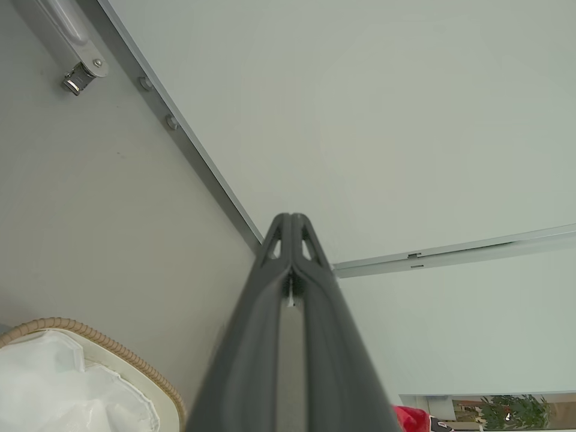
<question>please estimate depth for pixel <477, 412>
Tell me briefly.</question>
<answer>426.9 centimetres from the camera.</answer>
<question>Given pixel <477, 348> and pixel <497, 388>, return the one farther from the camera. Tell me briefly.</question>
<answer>Pixel <497, 388> is further.</answer>
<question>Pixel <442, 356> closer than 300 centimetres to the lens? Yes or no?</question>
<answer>yes</answer>
